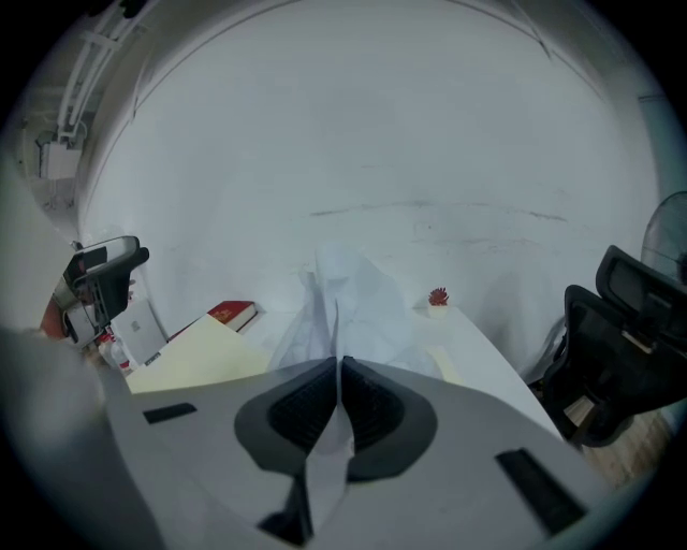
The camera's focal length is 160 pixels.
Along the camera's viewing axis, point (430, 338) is 13.8 in out.
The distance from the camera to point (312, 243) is 17.9 in.
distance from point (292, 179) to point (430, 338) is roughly 21.8 in
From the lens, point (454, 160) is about 13.2 in away.
